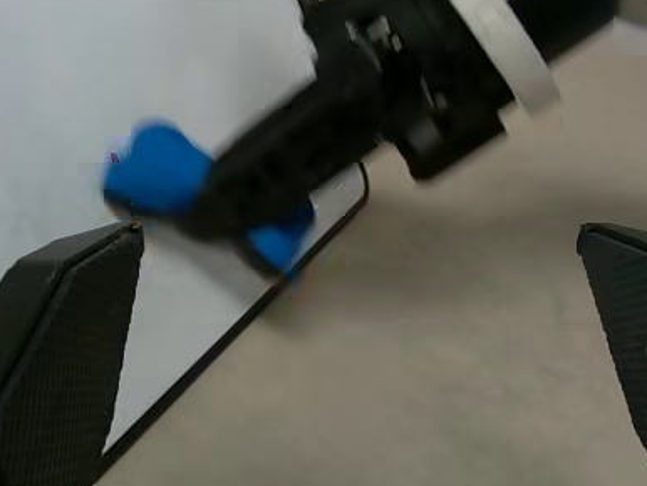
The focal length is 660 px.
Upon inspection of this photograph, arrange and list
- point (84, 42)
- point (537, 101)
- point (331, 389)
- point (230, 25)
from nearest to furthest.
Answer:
1. point (537, 101)
2. point (84, 42)
3. point (331, 389)
4. point (230, 25)

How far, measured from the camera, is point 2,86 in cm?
17.9

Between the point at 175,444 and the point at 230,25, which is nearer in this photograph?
the point at 175,444

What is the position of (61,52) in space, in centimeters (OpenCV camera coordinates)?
(-8.1, -5.9, 19.6)

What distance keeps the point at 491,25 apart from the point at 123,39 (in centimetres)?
12.6

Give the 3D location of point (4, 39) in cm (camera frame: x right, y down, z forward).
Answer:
(-9.1, -5.8, 18.1)

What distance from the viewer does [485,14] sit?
15.4 centimetres

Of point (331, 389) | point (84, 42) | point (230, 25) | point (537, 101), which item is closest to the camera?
point (537, 101)

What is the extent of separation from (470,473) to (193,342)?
97 mm

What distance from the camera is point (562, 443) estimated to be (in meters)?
0.210

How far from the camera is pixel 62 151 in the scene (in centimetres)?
19.3

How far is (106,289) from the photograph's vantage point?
0.283 feet

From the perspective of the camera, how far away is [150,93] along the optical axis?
0.734 feet

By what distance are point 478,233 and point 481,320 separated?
0.222 ft

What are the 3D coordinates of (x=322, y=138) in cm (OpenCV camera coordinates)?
(0.0, -3.0, 18.5)

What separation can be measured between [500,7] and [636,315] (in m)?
0.089

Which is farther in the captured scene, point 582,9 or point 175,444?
point 175,444

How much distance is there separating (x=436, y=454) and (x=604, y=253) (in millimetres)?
124

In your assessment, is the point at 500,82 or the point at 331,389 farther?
the point at 331,389

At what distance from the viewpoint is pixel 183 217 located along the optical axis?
0.215 meters

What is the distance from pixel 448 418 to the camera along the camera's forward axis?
220 millimetres

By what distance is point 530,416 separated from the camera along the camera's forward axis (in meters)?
0.220
